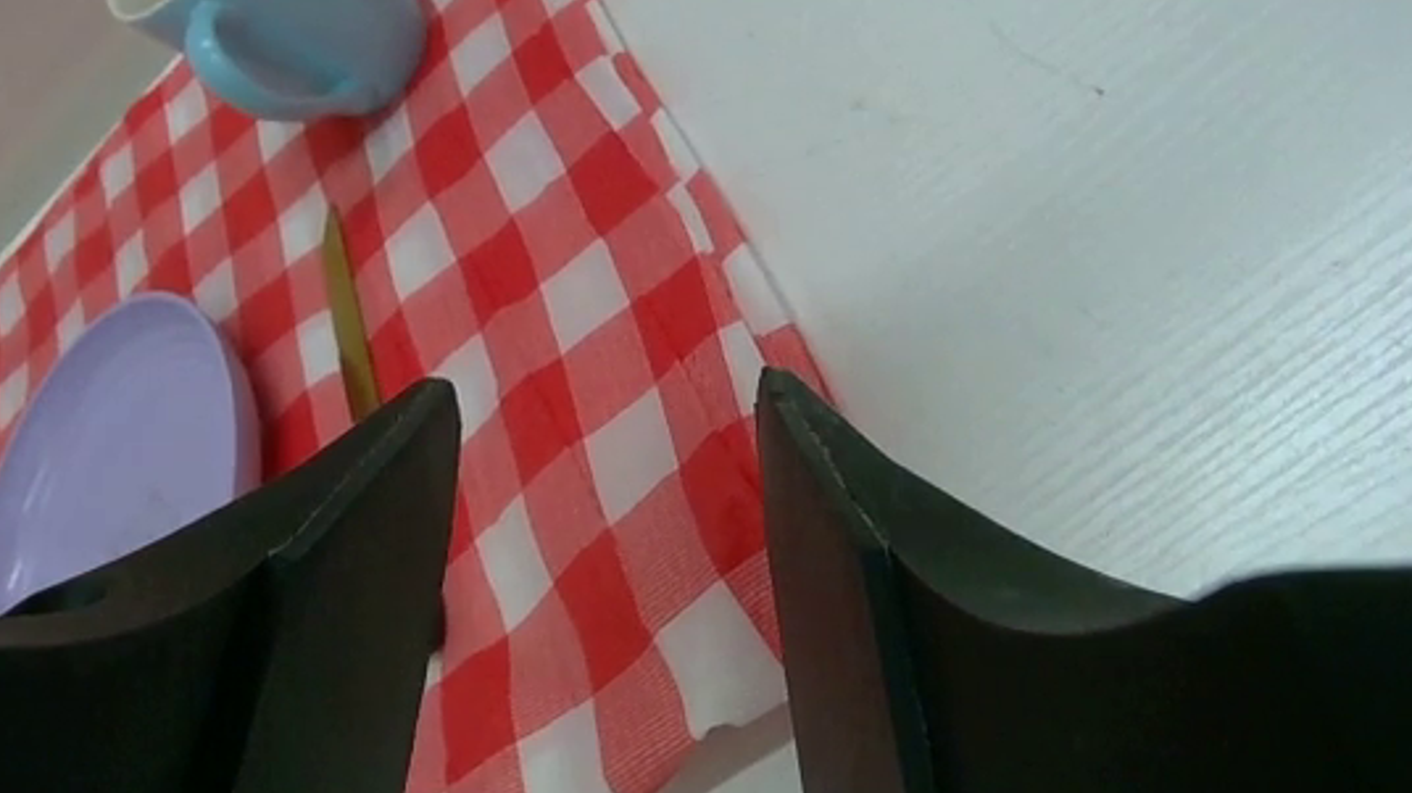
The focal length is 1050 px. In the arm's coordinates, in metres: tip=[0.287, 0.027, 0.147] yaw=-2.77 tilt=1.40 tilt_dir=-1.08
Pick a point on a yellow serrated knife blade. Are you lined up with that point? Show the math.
Yellow serrated knife blade: at (335, 262)
Where the gripper would land if lowered straight down: (942, 550)
Offset right in the picture ~ -0.225 m
Offset up in the picture ~ 0.141 m
Picture right, in the arm's axes = (cos(yaw), sin(yaw)) = (cos(-2.77), sin(-2.77)) = (-0.932, -0.363)
Picture up, in the arm's axes = (-sin(yaw), cos(yaw)) = (0.363, -0.932)
Move = offset right * picture right + offset up * picture up = -0.225 * (-0.932, -0.363) + 0.141 * (0.363, -0.932) = (0.261, -0.050) m
New position = tip + move = (0.287, 0.027) + (0.261, -0.050) = (0.548, -0.023) m
Distance to move = sqrt(0.261**2 + (-0.050)**2) = 0.266 m
Lined up (within 0.02 m)? 0.266 >= 0.02, so no
